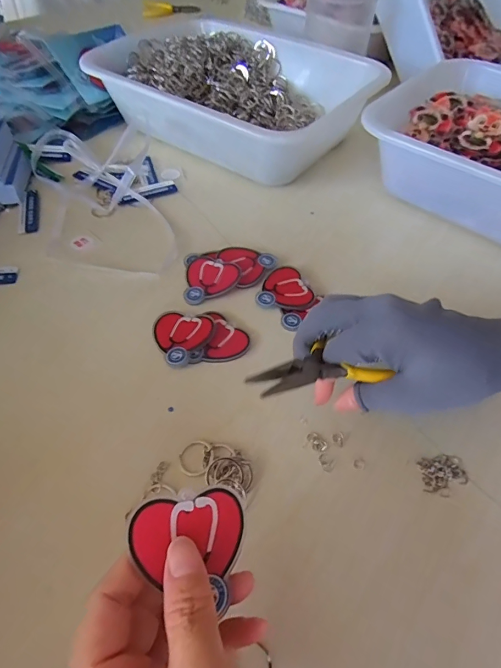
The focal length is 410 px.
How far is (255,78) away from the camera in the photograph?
556 millimetres

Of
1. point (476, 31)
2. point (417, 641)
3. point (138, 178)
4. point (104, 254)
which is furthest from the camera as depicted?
point (476, 31)

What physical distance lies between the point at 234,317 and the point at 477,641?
262 mm

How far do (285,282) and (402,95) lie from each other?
27.6 cm

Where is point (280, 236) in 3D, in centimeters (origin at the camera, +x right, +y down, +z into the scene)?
(3.2, -10.1, 42.1)

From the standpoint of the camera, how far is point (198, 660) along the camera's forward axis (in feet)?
0.453

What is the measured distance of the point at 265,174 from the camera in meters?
0.466

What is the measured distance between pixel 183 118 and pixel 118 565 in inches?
17.34

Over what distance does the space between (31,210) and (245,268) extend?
24.6 centimetres

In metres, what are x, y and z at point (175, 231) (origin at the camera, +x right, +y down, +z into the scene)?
(-0.079, -0.107, 0.426)

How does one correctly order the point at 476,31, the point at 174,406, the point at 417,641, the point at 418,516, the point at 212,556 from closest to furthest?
the point at 212,556 < the point at 417,641 < the point at 418,516 < the point at 174,406 < the point at 476,31

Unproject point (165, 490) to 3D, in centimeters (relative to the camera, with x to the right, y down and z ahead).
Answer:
(-5.5, 10.2, 26.5)

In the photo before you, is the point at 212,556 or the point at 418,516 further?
the point at 418,516

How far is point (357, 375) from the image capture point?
249mm

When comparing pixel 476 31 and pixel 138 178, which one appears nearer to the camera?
pixel 138 178

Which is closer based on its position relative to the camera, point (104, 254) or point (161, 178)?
point (104, 254)

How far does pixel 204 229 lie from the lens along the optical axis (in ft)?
1.416

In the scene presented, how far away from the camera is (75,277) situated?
380 mm

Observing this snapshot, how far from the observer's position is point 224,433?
0.956ft

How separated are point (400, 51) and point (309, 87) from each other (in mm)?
135

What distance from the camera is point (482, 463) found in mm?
278

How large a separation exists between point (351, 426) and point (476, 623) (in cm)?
12.7

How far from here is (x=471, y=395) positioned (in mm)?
233
